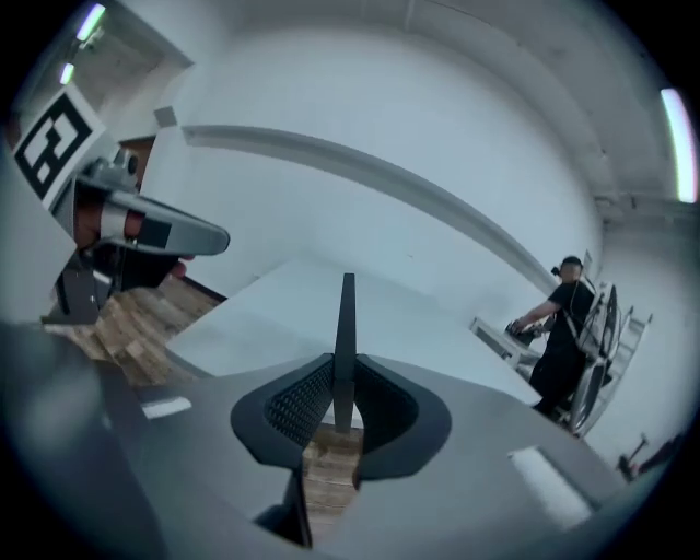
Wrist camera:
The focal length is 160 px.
Q: Quick one: depth of the spot at 377,133? Report lengths in centimetres.
A: Somewhere near 82 cm.
Q: Determine whether the spot at 277,225 is located at a distance greater than 140 cm from the camera. True or false?
A: False
Q: How far away from the viewer does the spot at 335,249 sit? Report lengths in centimetres.
A: The camera is 111 cm from the spot at 335,249.
